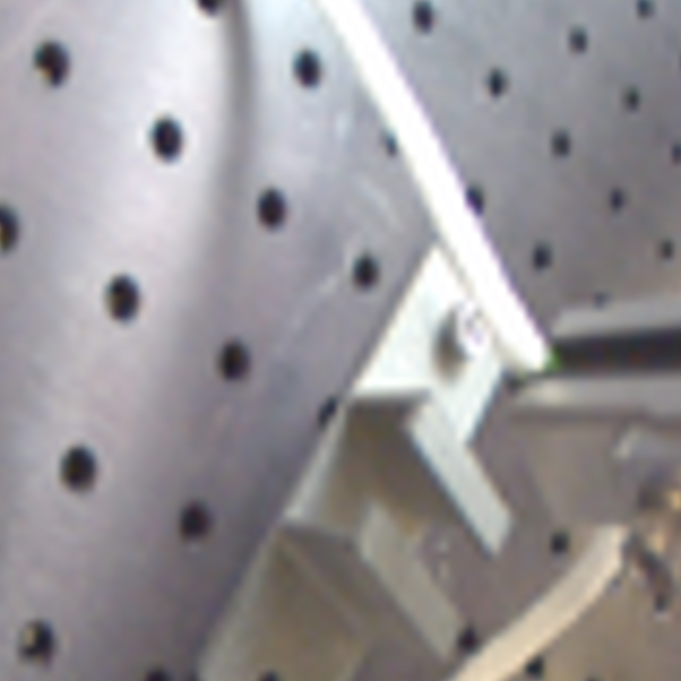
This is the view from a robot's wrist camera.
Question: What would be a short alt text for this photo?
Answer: Blurry close-up of a pale bracket against perforated metal

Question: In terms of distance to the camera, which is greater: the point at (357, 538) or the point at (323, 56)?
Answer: The point at (323, 56).

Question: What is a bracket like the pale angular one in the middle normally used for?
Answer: A bracket is normally used to hold or support another part in place.

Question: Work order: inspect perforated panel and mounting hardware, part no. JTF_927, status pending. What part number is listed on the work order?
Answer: JTF_927

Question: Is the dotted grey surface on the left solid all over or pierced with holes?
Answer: It is pierced with many small round holes.

